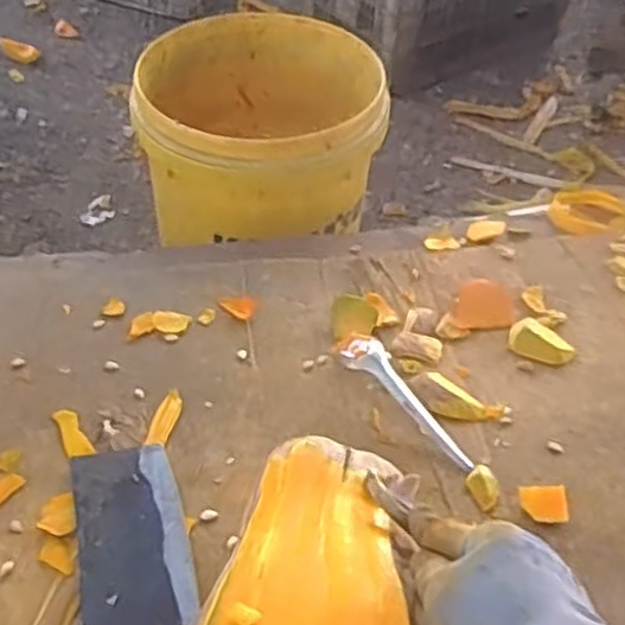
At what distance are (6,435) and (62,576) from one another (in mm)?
151

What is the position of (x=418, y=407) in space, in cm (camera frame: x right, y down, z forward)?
(9.1, 8.3, 72.2)

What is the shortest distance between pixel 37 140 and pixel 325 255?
3.316 ft

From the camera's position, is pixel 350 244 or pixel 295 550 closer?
pixel 295 550

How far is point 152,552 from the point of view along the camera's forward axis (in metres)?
0.598

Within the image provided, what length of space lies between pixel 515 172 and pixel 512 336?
0.842 m

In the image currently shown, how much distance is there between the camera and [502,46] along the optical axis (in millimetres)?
1833

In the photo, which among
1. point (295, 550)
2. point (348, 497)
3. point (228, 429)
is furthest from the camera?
point (228, 429)

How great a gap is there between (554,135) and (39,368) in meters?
1.215

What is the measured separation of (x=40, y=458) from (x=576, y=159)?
124.2cm

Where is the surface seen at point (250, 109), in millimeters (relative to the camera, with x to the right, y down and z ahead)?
(-92, -295, 1211)

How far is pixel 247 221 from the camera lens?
0.979m

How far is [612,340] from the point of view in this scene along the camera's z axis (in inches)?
31.53

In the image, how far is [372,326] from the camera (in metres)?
0.790

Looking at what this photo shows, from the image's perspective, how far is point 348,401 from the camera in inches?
28.61

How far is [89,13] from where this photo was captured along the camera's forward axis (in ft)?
6.813

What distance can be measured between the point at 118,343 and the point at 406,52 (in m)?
1.119

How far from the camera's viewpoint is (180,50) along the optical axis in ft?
3.587

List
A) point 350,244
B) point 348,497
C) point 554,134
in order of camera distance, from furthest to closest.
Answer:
point 554,134, point 350,244, point 348,497

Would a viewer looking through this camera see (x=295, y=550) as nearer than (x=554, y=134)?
Yes

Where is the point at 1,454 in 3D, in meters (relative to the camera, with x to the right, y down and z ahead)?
(-0.261, 0.120, 0.665)

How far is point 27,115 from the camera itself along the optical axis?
1731 mm

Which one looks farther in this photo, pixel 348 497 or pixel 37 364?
pixel 37 364
